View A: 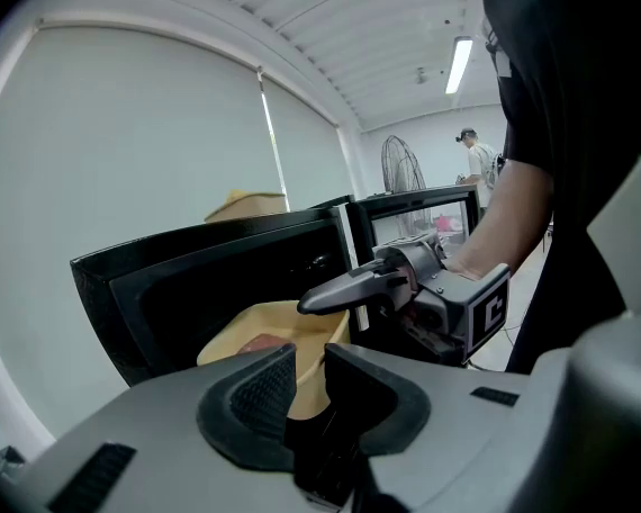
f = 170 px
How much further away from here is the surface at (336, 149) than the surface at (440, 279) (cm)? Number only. 211
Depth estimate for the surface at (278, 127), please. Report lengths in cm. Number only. 121
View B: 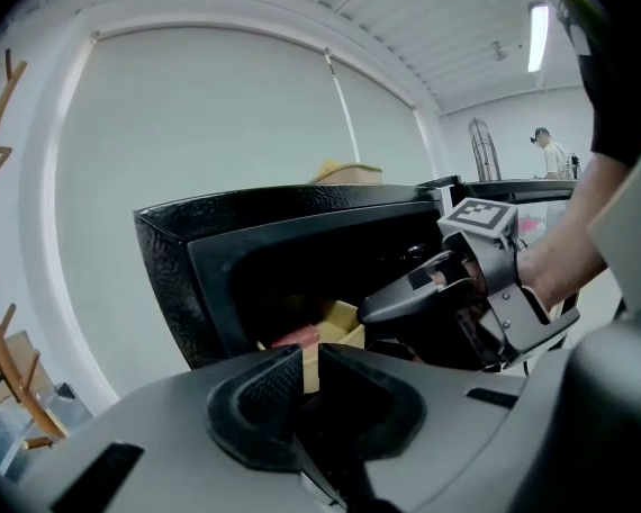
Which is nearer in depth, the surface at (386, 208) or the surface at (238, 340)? surface at (238, 340)
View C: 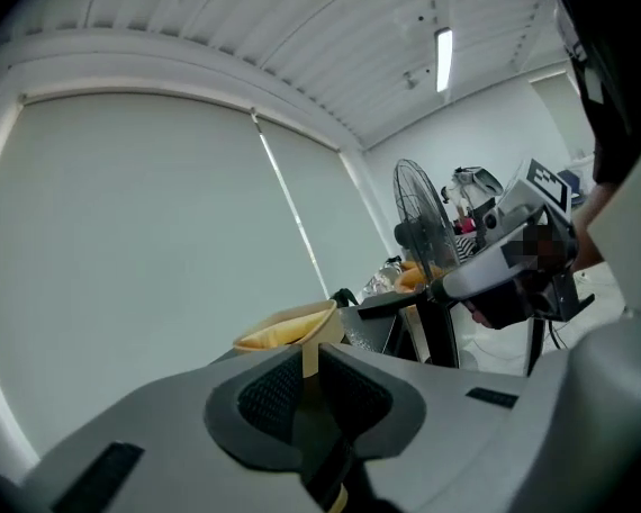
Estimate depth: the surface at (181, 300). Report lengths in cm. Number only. 51
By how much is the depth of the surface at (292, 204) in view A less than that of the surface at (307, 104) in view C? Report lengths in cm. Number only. 24
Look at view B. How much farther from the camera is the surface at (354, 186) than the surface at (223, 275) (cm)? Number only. 5
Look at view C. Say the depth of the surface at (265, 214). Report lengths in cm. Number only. 98
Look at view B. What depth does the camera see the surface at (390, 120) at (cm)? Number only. 144
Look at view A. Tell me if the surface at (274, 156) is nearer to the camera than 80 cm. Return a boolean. false
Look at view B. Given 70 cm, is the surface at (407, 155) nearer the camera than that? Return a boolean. false
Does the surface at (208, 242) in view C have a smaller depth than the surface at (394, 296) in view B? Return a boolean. false
